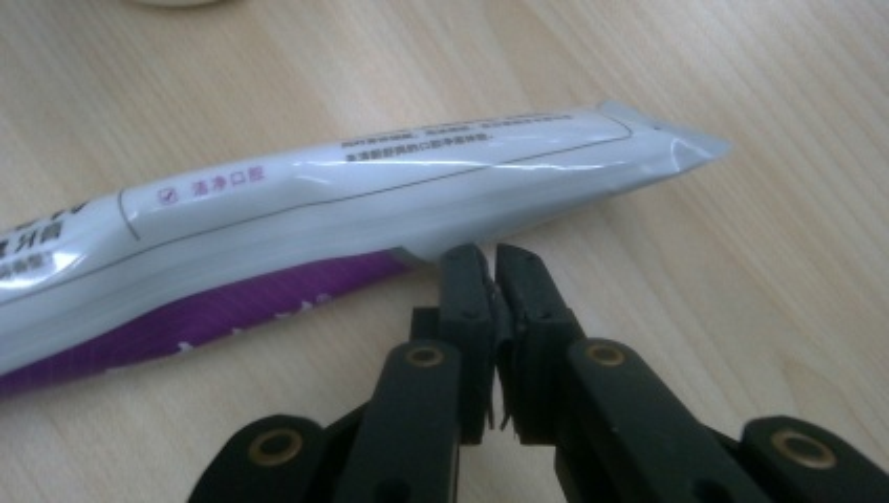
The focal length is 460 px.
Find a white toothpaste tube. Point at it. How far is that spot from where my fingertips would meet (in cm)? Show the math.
Where the fingertips would meet: at (479, 286), depth ≈ 11.2 cm
White toothpaste tube: at (210, 250), depth ≈ 10.3 cm
Forward = object depth - fingertip depth = 10.3 - 11.2 = -0.9 cm
Right of the fingertips ≈ -6.2 cm
Down from the fingertips ≈ -0.9 cm
Straight-line distance = sqrt(forward^2 + right^2 + down^2) = sqrt((-0.9)^2 + (-6.2)^2 + (-0.9)^2) = 6.3 cm
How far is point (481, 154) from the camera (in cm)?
9.6
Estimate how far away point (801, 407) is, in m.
0.13
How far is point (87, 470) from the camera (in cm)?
10.4
